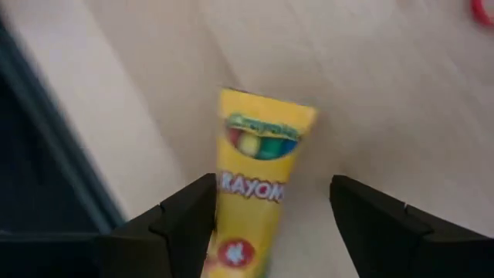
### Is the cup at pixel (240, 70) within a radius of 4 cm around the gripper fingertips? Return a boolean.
no cup visible

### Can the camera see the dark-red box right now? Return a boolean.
false

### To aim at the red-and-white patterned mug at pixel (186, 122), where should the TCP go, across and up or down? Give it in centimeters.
no red-and-white patterned mug in view

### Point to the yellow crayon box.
(258, 181)

